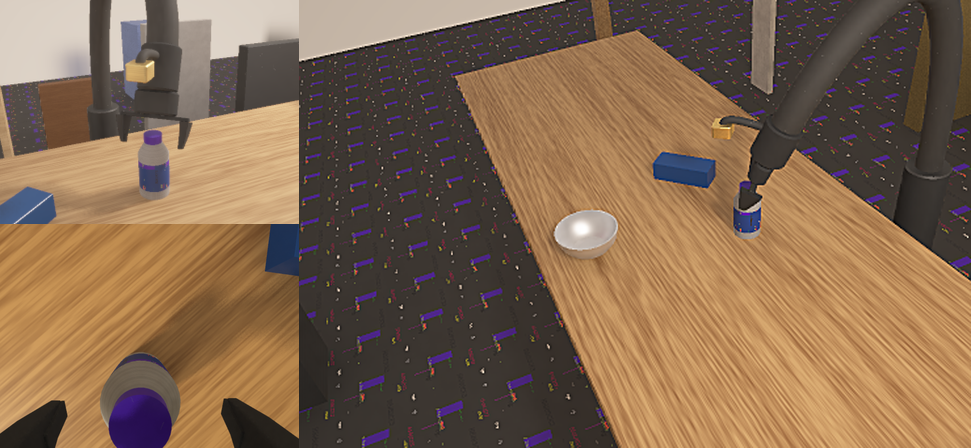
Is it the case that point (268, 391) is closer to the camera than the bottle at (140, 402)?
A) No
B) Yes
A)
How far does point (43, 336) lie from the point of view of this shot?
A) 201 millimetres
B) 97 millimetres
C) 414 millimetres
A)
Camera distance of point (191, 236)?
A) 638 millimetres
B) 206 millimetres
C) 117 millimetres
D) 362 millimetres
B)
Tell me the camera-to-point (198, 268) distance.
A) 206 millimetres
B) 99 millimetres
A)
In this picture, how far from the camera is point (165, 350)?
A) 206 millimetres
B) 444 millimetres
A)
